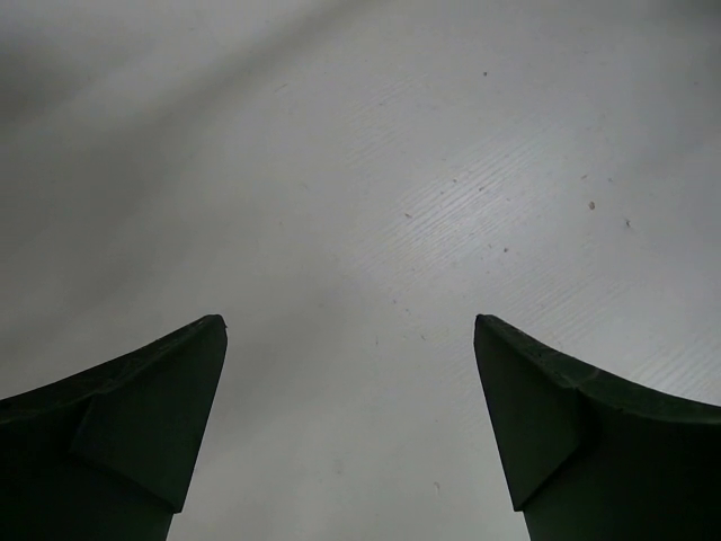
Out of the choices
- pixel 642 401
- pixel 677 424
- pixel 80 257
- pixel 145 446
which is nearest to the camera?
pixel 677 424

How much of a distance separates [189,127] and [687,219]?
373 mm

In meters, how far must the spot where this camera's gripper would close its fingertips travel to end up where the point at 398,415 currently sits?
0.16

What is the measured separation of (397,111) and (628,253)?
0.19 metres

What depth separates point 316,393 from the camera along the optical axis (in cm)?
29.4

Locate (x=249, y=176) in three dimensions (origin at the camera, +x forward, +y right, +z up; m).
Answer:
(0.332, -0.086, 0.076)

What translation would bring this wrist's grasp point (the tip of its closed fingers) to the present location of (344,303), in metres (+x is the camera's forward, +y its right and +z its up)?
(0.156, -0.008, -0.002)

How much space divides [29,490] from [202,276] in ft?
0.87

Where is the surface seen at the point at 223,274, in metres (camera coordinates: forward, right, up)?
(0.316, -0.101, 0.002)

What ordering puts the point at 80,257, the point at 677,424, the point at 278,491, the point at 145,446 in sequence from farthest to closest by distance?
1. the point at 80,257
2. the point at 278,491
3. the point at 145,446
4. the point at 677,424

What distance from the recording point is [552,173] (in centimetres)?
31.7

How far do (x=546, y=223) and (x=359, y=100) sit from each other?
167mm

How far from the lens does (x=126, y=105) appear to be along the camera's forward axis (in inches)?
13.94

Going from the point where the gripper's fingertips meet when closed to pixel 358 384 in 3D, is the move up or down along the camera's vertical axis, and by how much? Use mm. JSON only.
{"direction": "down", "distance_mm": 56}

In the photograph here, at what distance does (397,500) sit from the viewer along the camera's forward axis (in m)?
0.28

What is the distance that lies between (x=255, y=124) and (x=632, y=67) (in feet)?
0.96

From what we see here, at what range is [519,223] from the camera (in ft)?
1.02

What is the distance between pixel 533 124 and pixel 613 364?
179mm

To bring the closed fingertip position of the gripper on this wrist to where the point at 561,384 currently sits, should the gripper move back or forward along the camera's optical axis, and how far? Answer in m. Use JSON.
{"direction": "back", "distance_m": 0.064}

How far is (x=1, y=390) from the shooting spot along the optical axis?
310mm

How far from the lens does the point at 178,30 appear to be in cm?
36.7

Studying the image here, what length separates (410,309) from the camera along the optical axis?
0.30m

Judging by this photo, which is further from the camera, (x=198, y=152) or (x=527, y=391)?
(x=198, y=152)

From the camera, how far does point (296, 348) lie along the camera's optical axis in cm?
30.1

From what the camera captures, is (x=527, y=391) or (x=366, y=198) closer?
(x=527, y=391)

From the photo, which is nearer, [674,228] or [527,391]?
[527,391]

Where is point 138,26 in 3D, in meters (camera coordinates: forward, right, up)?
(0.371, -0.192, 0.213)
